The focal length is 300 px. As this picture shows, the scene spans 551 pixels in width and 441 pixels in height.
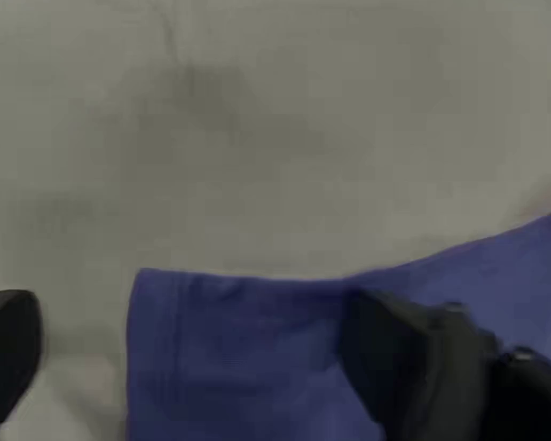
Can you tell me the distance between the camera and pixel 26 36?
156 millimetres

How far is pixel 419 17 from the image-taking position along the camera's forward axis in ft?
0.85

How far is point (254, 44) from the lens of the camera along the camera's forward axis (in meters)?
0.22

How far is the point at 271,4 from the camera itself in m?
0.22

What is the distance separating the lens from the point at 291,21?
224mm

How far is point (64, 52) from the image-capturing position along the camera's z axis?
0.17 m

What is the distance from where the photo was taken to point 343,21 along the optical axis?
0.24m

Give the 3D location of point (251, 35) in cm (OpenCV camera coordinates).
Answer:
(-1.3, -14.8, 21.5)

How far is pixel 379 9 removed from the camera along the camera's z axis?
0.25 meters

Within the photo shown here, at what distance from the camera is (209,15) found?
202 mm
